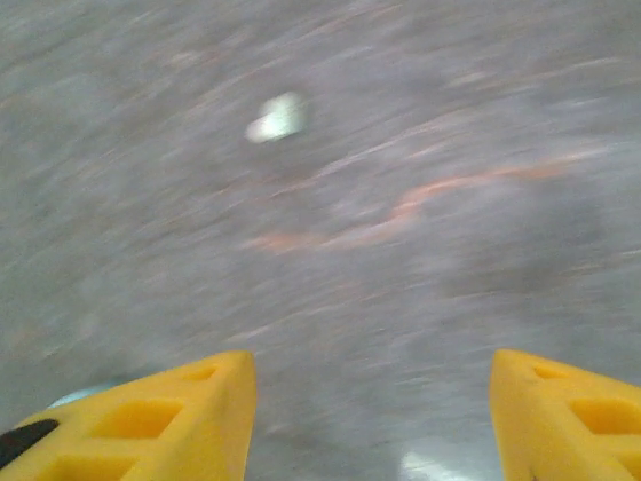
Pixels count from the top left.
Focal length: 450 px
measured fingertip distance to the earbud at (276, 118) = 16.5 cm
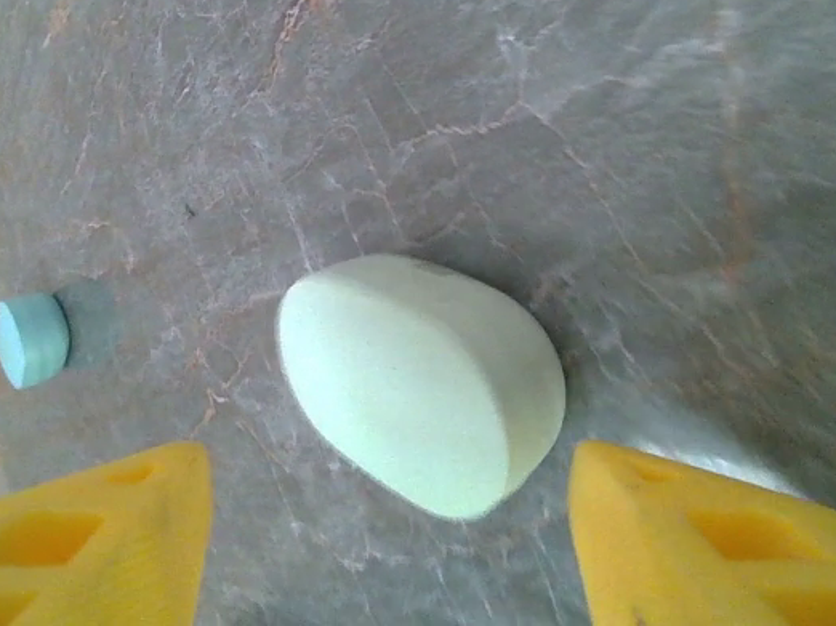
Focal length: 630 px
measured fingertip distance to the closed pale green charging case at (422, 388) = 1.6 cm
